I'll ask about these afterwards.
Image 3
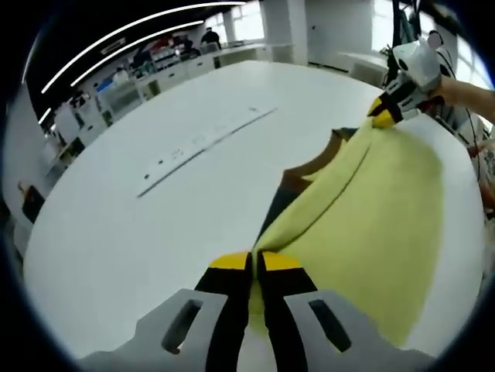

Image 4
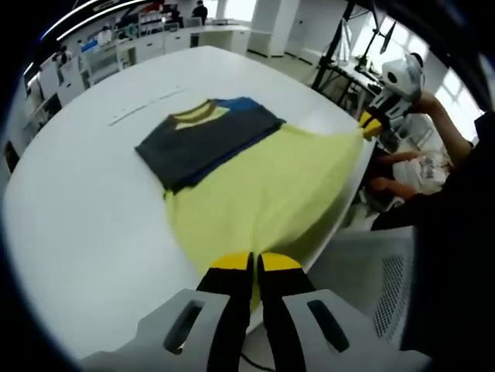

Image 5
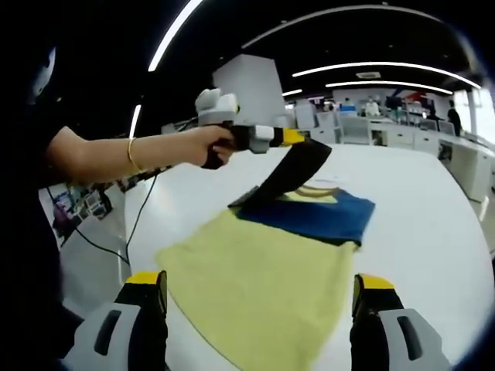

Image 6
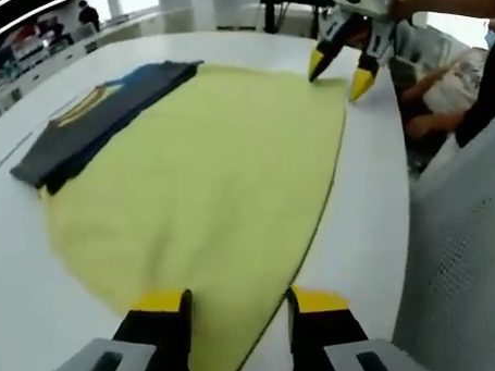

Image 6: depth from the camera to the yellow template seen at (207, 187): 16.8 centimetres
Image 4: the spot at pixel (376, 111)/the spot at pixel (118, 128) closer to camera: the spot at pixel (376, 111)
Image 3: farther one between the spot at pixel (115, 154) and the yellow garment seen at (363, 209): the spot at pixel (115, 154)
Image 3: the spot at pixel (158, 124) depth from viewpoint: 35.0 centimetres
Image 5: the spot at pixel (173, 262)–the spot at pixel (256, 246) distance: 18.0 centimetres
